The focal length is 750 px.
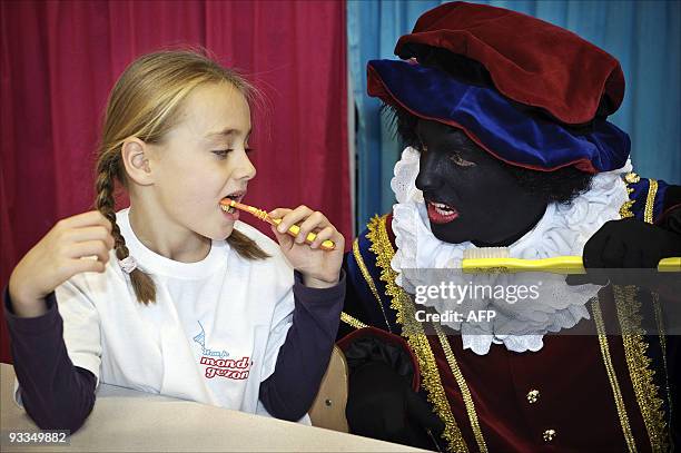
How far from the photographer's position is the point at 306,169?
2.07 metres

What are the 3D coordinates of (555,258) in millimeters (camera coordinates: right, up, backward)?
(306, -46, -1067)

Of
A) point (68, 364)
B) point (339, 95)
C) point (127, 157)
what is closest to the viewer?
point (68, 364)

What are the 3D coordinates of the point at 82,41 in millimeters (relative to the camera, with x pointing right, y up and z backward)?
(-803, 576, -2344)

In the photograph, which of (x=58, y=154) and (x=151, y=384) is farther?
(x=58, y=154)

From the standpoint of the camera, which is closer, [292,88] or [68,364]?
[68,364]

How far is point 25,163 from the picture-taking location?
2.45m

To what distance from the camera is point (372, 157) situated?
2.00 meters

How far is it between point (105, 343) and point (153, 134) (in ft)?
1.12

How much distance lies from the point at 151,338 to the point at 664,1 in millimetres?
1375

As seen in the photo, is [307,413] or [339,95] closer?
[307,413]

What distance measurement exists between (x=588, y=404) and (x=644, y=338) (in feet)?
0.48

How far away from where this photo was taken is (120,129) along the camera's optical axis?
4.09ft

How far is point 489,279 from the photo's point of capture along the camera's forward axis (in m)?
1.27

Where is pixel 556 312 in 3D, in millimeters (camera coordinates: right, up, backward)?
(361, -143, -1253)

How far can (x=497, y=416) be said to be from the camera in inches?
52.0

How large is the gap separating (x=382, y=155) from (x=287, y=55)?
0.40 metres

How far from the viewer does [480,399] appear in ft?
4.33

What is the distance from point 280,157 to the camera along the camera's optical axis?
2.12 m

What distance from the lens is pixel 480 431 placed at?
4.31ft

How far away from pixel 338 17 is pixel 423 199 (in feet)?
2.76

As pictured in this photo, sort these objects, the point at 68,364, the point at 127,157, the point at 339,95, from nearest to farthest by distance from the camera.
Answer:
the point at 68,364
the point at 127,157
the point at 339,95

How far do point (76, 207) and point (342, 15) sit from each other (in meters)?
1.07
